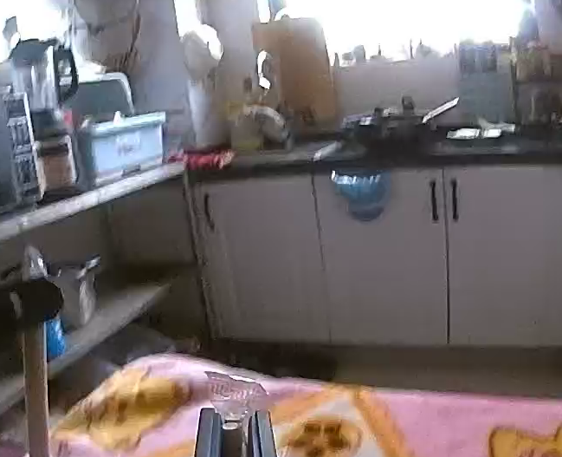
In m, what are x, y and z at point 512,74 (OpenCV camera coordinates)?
(0.901, -0.617, 1.880)

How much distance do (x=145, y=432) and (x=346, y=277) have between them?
3.970 ft

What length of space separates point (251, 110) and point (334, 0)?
0.647 m

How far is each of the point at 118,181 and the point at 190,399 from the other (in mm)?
966

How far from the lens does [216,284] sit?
6.249 ft

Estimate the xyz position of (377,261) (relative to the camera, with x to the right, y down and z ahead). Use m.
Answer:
(0.312, 0.102, 1.692)

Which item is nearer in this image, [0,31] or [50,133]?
[50,133]

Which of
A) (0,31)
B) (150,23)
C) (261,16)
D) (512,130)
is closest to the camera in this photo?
(0,31)

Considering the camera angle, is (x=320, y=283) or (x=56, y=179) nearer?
(x=56, y=179)

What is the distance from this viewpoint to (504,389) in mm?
1452

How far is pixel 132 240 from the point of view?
6.406 feet

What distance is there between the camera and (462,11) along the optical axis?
6.530ft

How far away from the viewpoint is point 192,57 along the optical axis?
2.038m

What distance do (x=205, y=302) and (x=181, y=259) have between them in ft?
0.580

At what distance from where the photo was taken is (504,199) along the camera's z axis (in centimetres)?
150.7

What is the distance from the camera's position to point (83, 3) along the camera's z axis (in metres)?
1.837

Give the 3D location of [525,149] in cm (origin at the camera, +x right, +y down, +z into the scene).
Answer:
(73.1, -25.1, 146.9)

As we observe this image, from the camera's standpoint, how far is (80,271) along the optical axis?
136.3cm

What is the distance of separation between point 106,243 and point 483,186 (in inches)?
53.63

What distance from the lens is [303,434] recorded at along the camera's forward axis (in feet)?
1.847

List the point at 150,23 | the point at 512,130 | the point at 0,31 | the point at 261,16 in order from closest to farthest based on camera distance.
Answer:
the point at 0,31 < the point at 512,130 < the point at 150,23 < the point at 261,16

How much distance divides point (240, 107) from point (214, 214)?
1.769 feet
